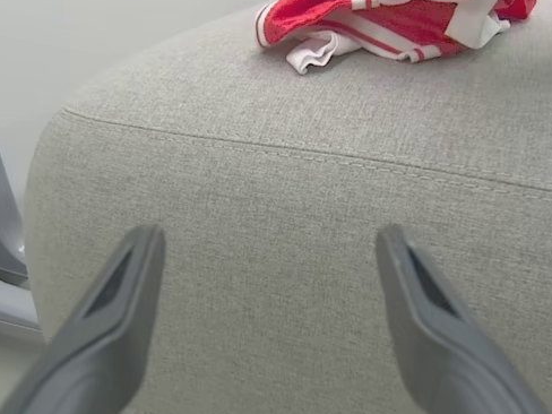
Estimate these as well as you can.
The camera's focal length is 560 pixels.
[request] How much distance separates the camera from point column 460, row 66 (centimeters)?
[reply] roughly 31.9 cm
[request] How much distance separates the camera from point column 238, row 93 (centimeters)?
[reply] roughly 33.1 cm
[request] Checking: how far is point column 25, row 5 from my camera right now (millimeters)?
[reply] roughly 649 mm
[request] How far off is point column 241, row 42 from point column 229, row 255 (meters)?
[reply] roughly 0.167 m
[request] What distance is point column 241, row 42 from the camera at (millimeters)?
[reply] roughly 392 mm
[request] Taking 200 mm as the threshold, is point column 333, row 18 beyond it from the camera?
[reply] yes
